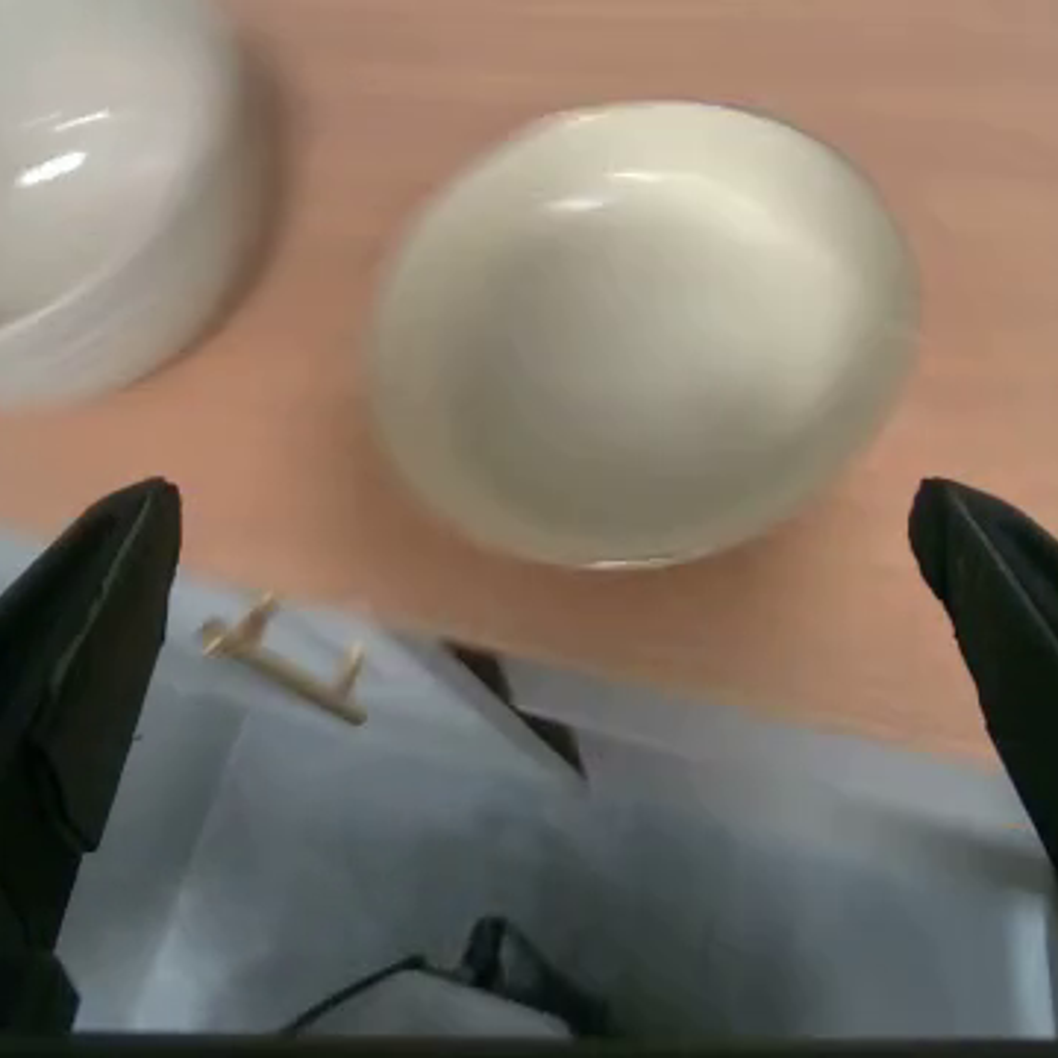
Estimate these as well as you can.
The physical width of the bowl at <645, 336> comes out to 14.6 centimetres.
